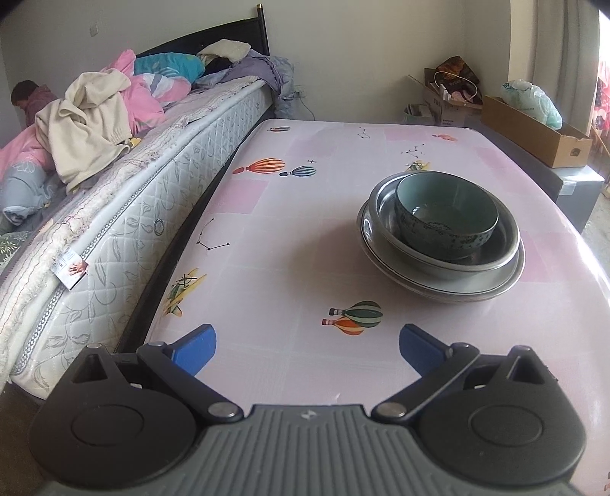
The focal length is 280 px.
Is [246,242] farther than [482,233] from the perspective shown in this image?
Yes

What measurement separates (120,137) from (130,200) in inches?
13.47

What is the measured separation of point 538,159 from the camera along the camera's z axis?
64.2 centimetres

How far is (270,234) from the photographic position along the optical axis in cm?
36.0

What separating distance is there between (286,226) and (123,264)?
404mm

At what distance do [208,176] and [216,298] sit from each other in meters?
0.743

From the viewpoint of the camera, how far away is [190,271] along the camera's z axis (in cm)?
32.2

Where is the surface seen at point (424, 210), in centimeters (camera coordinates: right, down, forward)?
(13.4, -5.6, 30.6)

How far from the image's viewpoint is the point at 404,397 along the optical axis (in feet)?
0.211

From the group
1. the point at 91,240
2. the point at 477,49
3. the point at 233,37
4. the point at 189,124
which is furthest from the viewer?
the point at 233,37

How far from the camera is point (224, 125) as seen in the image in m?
1.002

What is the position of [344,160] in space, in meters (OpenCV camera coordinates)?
(0.067, -0.179, 0.497)

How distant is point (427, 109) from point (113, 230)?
1773mm

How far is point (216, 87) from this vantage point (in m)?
1.178

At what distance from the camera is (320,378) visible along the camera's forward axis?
222mm

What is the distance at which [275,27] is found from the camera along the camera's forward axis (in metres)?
1.382

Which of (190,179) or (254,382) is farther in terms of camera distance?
(190,179)

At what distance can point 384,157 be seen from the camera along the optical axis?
0.496 meters

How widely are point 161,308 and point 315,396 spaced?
203mm

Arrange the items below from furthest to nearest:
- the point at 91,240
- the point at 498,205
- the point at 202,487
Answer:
the point at 91,240 → the point at 498,205 → the point at 202,487

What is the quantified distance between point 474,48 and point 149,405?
201.7cm

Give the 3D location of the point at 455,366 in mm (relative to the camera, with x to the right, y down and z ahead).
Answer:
(46, 34, 76)

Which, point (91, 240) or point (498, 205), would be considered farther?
point (91, 240)
